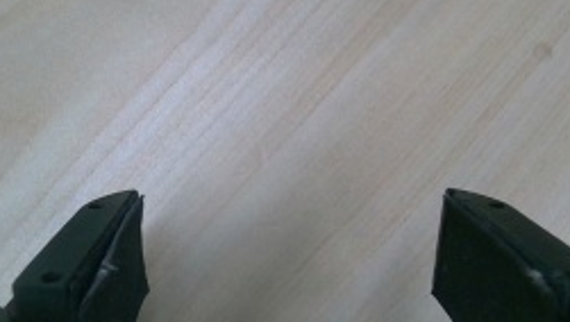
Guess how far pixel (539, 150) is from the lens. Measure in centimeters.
~14.7 cm
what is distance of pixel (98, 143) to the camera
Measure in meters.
~0.120 m
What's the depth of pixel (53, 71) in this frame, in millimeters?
~122 mm
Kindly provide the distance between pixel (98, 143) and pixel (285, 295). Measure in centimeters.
~6.0 cm
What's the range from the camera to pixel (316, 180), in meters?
~0.131 m
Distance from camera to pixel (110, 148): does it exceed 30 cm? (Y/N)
N
